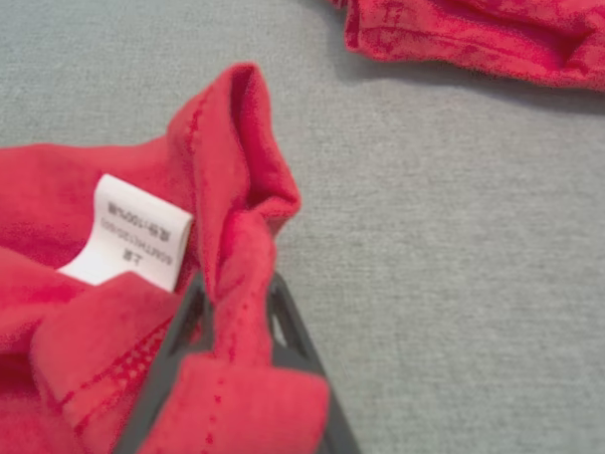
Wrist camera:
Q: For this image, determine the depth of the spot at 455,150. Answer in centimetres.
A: The distance between the lens and the spot at 455,150 is 19.1 centimetres.
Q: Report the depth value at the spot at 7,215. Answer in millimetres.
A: Seen from the camera, the spot at 7,215 lies at a depth of 125 millimetres.
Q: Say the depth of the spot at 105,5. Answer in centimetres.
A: From the lens, the spot at 105,5 is about 27.6 centimetres away.
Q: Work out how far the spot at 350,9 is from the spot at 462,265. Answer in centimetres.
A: The distance of the spot at 350,9 from the spot at 462,265 is about 11.7 centimetres.
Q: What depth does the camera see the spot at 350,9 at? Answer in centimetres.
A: From the viewpoint of this photo, the spot at 350,9 is 20.6 centimetres away.
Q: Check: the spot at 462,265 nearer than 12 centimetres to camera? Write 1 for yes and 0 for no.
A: 0
